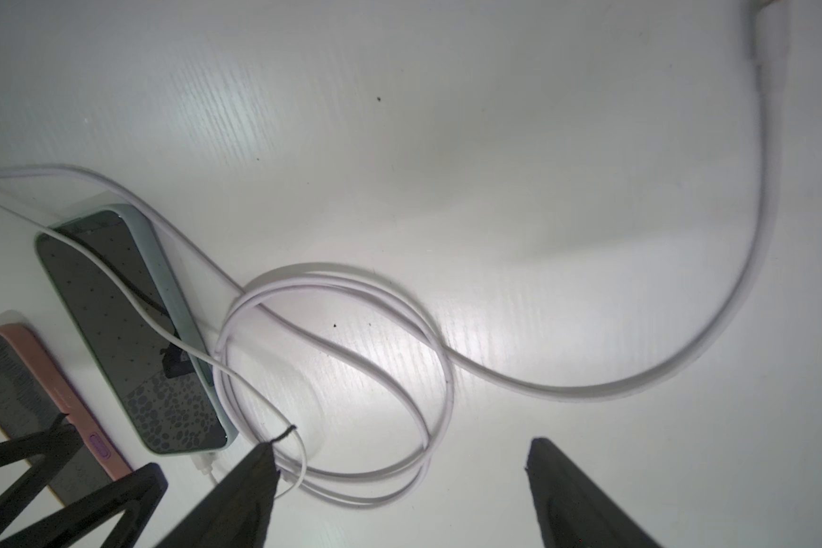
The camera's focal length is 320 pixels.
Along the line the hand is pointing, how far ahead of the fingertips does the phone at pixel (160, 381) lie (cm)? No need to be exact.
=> Roughly 9cm.
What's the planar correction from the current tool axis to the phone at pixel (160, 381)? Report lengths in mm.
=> 155mm left / 57mm down.
